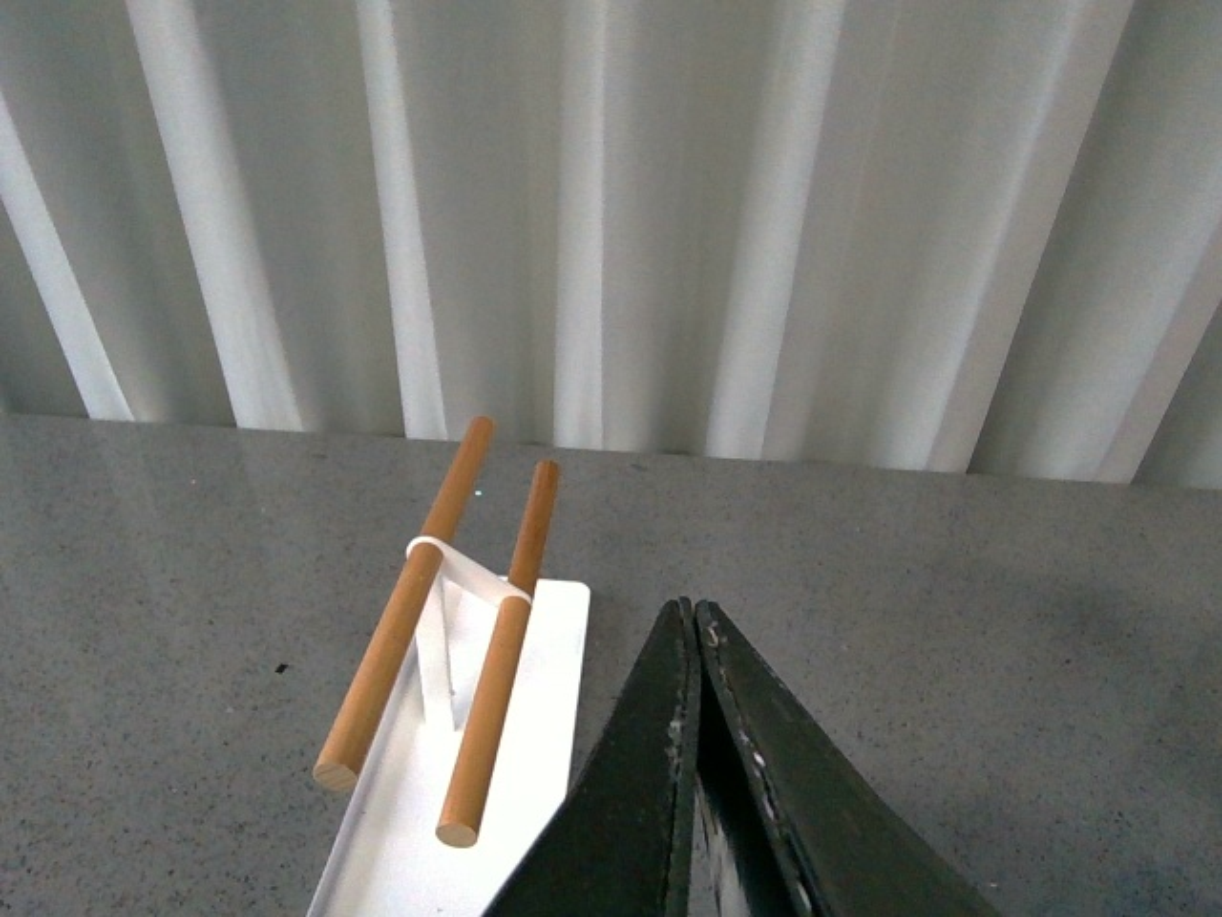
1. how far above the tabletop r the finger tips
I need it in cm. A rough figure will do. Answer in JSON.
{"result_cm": 28}
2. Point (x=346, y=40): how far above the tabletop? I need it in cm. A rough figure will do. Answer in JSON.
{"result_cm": 33}
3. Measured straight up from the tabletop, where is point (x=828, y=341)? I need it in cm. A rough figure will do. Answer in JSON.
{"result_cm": 12}
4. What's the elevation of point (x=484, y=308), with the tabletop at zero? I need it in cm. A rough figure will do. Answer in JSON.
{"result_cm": 13}
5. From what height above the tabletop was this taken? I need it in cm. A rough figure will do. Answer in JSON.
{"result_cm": 35}
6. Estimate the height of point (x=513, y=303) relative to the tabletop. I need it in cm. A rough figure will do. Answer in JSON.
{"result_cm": 13}
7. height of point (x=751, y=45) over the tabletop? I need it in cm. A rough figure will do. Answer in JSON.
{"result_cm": 34}
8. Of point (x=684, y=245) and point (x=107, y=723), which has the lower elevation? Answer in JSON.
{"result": "point (x=107, y=723)"}
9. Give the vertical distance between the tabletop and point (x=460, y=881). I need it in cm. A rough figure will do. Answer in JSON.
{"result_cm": 0}
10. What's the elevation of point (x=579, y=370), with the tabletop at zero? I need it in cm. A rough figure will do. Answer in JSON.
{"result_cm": 8}
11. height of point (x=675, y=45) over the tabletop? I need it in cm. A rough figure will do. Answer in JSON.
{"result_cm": 34}
